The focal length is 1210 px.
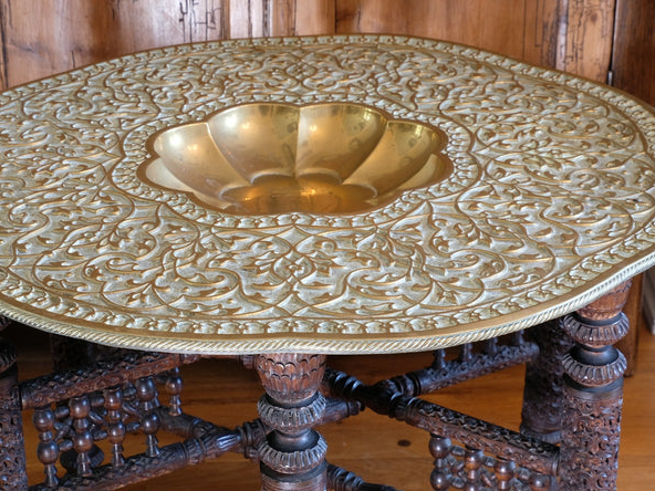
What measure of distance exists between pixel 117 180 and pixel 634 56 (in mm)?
1201

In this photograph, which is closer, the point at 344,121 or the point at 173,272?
the point at 173,272

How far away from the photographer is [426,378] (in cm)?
204

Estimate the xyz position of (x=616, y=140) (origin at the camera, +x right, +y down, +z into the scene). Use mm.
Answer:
(438, -158, 1848)

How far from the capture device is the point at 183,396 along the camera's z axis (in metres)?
2.63

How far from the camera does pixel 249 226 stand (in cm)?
161

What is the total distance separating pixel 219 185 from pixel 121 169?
0.66ft

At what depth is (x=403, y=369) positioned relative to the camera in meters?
2.73

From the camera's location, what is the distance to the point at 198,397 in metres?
2.62

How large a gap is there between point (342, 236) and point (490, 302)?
0.79ft

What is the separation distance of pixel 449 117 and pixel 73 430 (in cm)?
77

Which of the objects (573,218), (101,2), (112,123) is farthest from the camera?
(101,2)

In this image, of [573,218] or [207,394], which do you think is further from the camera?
[207,394]

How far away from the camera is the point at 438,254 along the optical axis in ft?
5.03

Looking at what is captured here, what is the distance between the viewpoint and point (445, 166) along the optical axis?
5.87ft

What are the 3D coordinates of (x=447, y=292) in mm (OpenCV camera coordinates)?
(144, 57, 1453)

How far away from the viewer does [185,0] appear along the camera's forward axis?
2.47 meters

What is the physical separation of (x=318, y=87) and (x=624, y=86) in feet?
2.48

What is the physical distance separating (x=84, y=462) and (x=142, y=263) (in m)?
0.47

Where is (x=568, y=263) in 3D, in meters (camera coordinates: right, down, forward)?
(0.30, 0.02, 1.52)

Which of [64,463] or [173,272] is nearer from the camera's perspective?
[173,272]

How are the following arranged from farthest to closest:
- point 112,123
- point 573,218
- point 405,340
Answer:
point 112,123 → point 573,218 → point 405,340

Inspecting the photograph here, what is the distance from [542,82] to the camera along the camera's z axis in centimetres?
206
